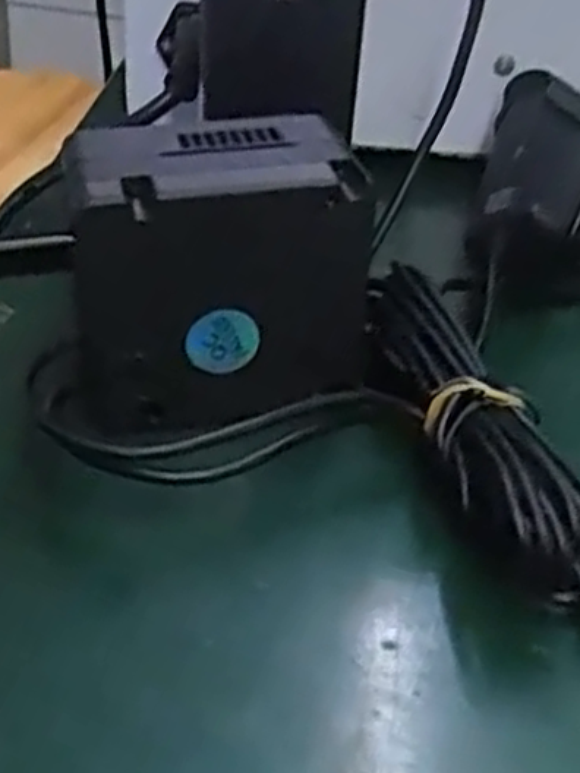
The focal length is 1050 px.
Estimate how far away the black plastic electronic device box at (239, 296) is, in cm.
29.0
